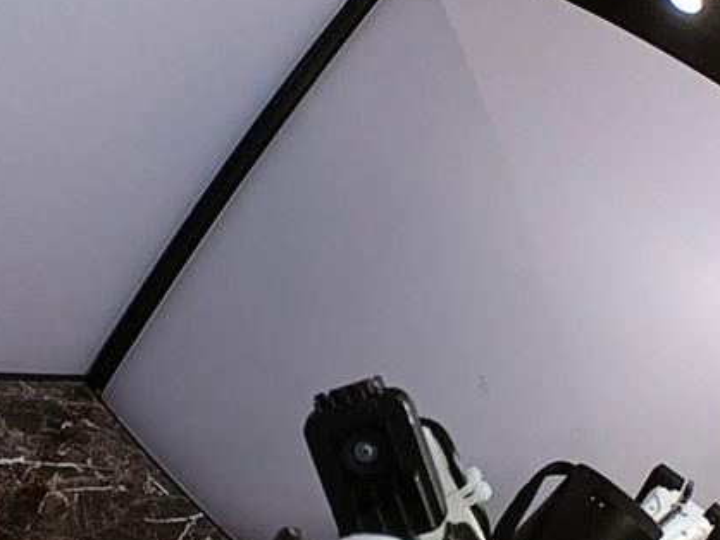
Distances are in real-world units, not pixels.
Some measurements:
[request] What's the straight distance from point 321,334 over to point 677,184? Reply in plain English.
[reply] Point 321,334 and point 677,184 are 0.547 m apart.
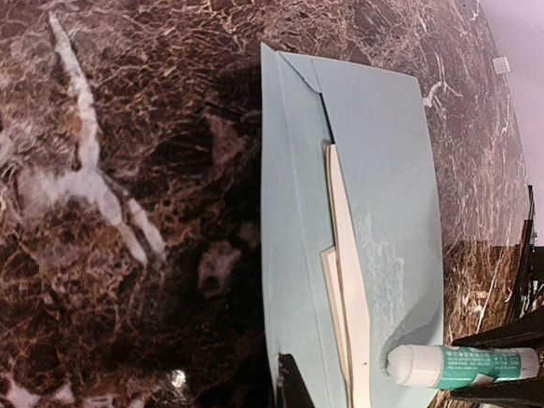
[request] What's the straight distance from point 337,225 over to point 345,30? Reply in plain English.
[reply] Point 337,225 and point 345,30 are 0.090 m apart.
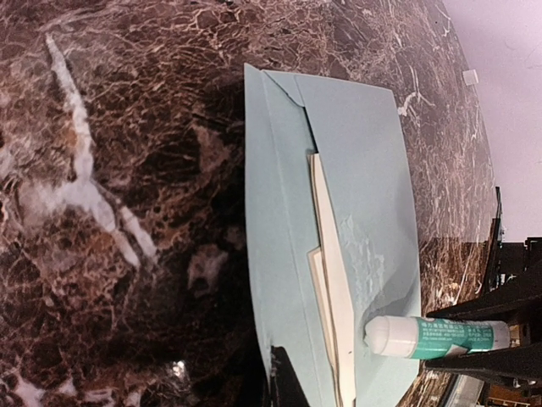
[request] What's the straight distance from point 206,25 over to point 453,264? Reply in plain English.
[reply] Point 206,25 and point 453,264 are 0.289 m apart.
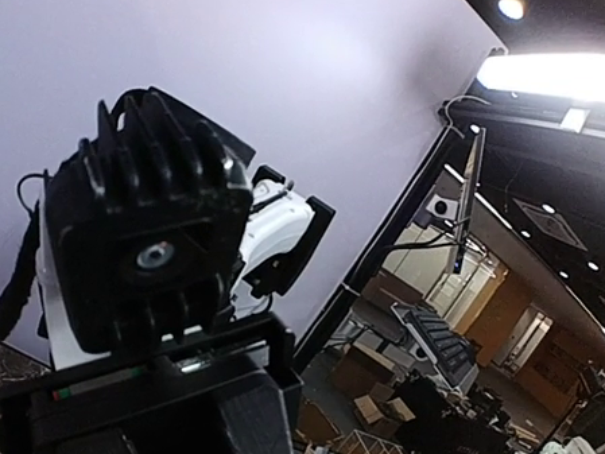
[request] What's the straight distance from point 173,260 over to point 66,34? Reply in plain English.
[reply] Point 173,260 and point 66,34 are 0.674 m apart.
